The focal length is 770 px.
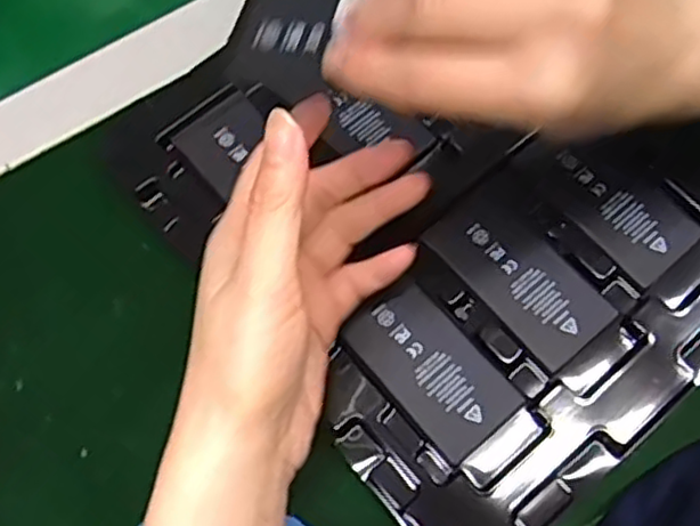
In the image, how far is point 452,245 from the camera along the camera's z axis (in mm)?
358

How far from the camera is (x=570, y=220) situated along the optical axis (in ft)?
1.175

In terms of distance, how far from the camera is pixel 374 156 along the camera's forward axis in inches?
12.57

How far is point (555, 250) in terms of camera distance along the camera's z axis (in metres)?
0.353

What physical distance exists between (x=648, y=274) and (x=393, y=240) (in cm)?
11.8

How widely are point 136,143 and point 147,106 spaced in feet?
0.068

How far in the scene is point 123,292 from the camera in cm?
37.5

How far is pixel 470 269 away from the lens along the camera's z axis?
353mm

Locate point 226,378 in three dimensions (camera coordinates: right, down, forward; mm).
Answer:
(-39, 36, 246)

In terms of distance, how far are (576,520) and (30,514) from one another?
0.761ft

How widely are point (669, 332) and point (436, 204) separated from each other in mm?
120

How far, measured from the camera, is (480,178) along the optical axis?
0.366 metres

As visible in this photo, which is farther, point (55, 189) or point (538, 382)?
point (55, 189)

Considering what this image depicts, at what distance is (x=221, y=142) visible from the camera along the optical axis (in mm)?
384

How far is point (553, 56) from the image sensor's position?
0.223 metres

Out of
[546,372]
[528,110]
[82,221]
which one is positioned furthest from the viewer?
[82,221]

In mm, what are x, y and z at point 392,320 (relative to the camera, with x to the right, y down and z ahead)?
(19, 26, 347)

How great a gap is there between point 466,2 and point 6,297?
0.267 m

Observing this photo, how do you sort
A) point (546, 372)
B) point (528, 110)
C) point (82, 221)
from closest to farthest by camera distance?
point (528, 110) < point (546, 372) < point (82, 221)

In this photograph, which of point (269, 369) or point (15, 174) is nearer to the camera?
point (269, 369)

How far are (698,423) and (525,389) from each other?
7.8cm

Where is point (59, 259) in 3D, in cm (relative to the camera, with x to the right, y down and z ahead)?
(-14.1, -0.2, 38.3)

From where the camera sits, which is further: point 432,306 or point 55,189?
point 55,189
